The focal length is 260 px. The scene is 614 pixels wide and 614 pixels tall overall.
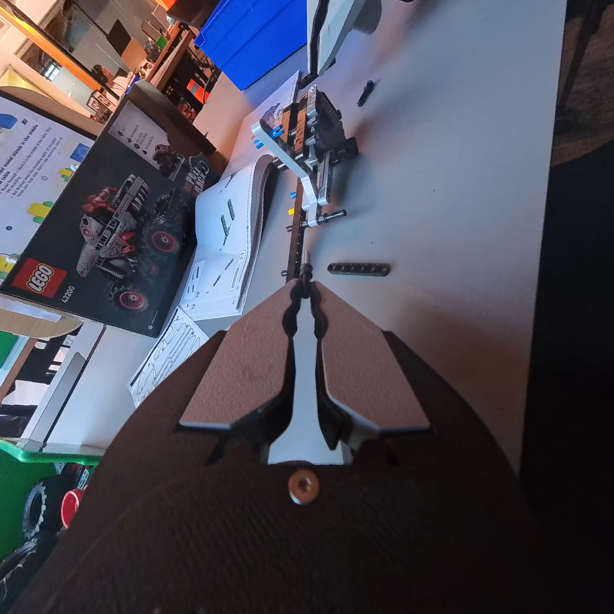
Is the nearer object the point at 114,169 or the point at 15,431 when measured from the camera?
the point at 114,169

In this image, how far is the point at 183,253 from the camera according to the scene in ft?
1.16

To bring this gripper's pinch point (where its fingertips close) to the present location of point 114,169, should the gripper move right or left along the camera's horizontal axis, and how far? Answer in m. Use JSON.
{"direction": "left", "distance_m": 0.220}

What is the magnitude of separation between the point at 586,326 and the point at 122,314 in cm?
37.9

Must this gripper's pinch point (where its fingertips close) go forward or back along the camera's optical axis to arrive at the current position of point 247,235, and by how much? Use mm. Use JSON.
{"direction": "forward", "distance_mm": 117}

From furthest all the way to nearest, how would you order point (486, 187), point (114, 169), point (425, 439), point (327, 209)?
point (114, 169)
point (327, 209)
point (486, 187)
point (425, 439)

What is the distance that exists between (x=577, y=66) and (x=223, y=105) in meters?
1.13

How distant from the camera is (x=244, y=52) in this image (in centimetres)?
45.5

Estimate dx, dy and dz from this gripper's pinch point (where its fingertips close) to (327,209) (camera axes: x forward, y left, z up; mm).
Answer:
(74, -18, 70)

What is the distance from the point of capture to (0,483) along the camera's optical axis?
0.939ft

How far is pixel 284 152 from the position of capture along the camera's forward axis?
17.5 centimetres

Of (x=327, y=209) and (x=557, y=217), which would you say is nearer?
(x=557, y=217)

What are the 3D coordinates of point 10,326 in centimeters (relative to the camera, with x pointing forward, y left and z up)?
(32.6, 37.6, -2.5)

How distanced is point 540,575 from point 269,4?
1.963 feet

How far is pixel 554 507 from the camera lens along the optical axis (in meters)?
0.09

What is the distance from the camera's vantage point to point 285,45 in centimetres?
42.5

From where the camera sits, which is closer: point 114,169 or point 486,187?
point 486,187

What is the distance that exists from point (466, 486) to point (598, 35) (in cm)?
164.3

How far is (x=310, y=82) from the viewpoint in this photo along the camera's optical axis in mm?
344

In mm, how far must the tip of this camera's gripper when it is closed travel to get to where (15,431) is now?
2040

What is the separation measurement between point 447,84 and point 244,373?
259 mm

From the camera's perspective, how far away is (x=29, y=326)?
334mm

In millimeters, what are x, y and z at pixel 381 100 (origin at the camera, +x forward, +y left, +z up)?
(240, -70, 192)

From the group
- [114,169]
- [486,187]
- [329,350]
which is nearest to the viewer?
[329,350]

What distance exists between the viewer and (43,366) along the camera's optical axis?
1.41 meters

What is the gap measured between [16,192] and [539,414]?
0.59 m

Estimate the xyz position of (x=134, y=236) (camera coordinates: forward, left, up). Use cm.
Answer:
(30.9, 20.7, 8.4)
